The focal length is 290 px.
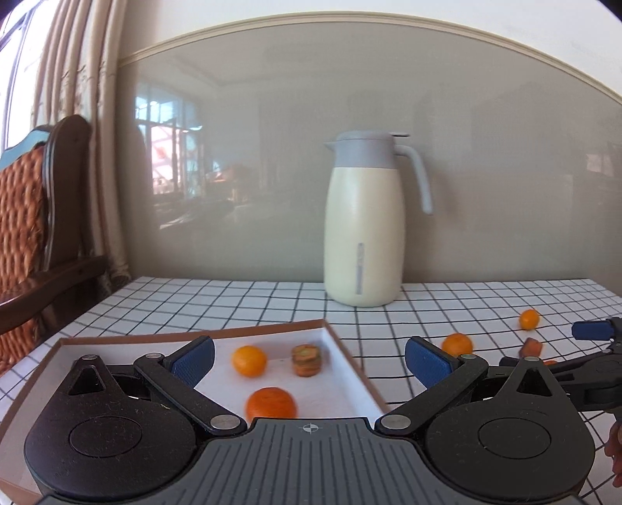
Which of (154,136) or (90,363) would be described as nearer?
(90,363)

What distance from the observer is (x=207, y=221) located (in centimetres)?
58.3

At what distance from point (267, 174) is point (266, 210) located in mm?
71

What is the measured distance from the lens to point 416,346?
125 mm

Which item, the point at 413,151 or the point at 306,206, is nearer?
the point at 413,151

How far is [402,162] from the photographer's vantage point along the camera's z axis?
50.6 centimetres

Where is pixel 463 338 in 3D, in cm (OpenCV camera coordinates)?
(17.6, 8.0, 29.5)

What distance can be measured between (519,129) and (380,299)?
0.494m

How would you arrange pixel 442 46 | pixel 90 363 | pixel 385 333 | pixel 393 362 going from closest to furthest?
pixel 90 363 → pixel 393 362 → pixel 385 333 → pixel 442 46

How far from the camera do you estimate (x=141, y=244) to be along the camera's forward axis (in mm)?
612

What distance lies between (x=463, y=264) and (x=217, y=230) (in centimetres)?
52.5

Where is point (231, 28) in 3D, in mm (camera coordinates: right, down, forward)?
(-170, -516, 451)

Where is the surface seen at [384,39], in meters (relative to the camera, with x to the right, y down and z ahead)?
(0.150, -0.462, 0.438)

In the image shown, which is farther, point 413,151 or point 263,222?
point 263,222

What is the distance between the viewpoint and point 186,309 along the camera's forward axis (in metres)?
0.448

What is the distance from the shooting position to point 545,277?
0.544 m

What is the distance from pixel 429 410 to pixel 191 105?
65.3 cm

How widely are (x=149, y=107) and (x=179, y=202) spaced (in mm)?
249

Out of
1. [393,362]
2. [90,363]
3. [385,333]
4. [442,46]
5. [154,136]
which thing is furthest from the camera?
[154,136]

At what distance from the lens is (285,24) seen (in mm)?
443

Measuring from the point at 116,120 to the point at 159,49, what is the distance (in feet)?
0.667

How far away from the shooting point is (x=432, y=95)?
465mm

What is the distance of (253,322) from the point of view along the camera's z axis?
0.414 m
